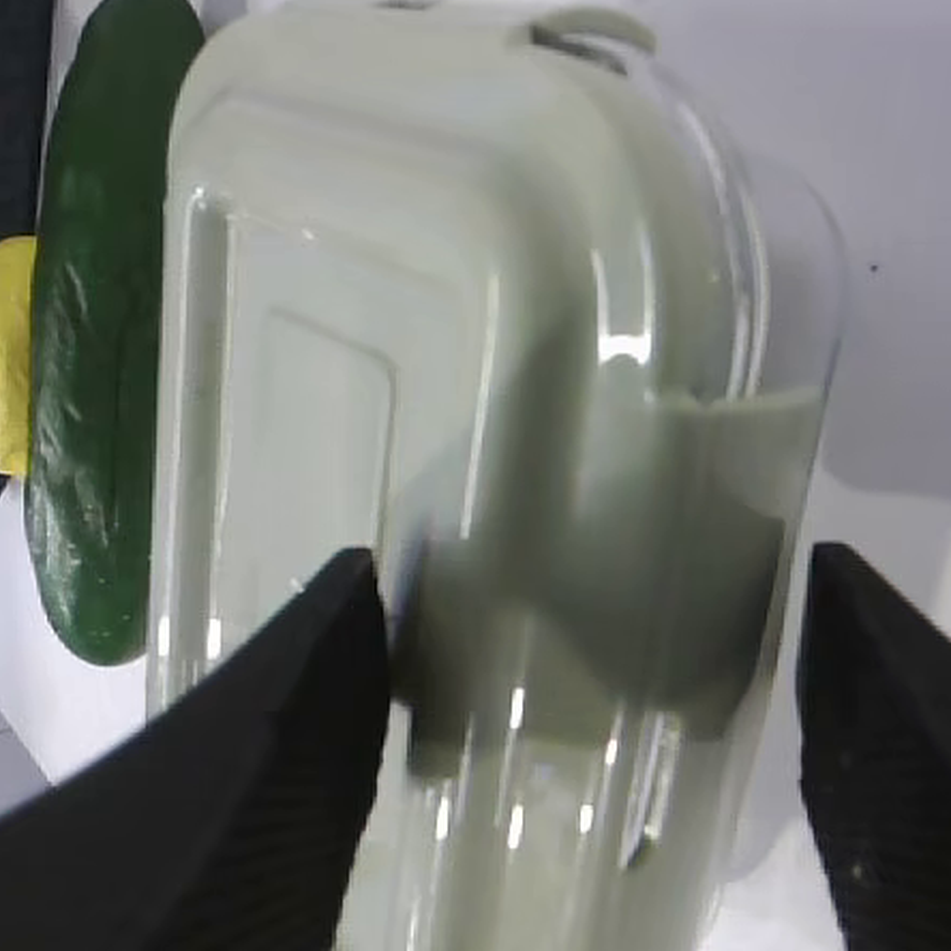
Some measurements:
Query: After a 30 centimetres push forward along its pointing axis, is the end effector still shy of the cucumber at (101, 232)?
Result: No
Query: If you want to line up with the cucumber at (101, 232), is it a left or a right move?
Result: Left.
